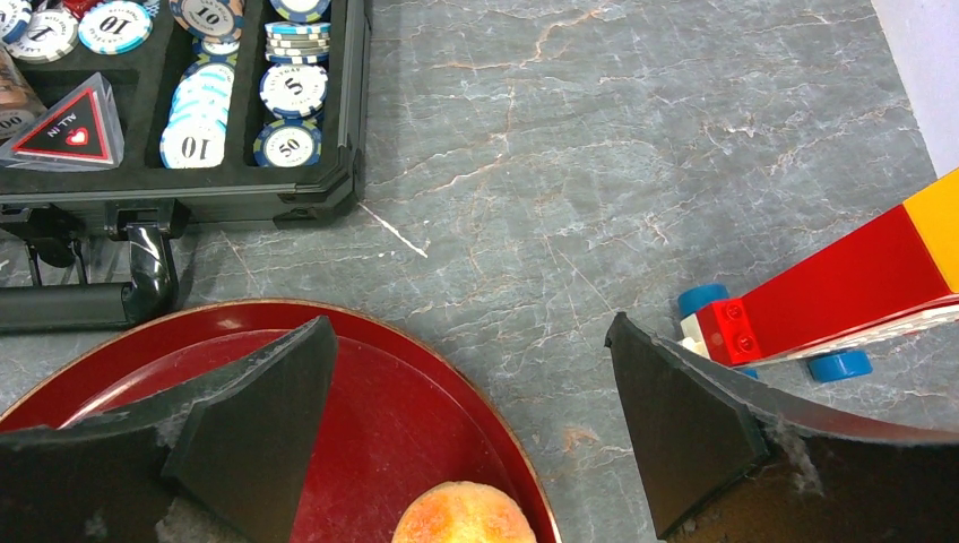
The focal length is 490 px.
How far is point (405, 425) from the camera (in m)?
0.259
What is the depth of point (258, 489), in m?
0.097
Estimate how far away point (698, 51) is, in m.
0.368
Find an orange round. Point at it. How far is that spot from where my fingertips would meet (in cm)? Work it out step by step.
Where the fingertips would meet: pixel (471, 328), depth ≈ 15.0 cm
Orange round: pixel (464, 511), depth ≈ 21.3 cm
Forward = object depth - fingertip depth = 21.3 - 15.0 = 6.3 cm
Right of the fingertips ≈ -0.4 cm
Down from the fingertips ≈ 8.8 cm
Total distance = √(forward² + right² + down²) = √(6.3² + (-0.4)² + 8.8²) = 10.8 cm
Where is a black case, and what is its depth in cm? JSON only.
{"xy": [135, 203], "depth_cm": 25.2}
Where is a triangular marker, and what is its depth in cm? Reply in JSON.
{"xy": [71, 140], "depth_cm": 26.4}
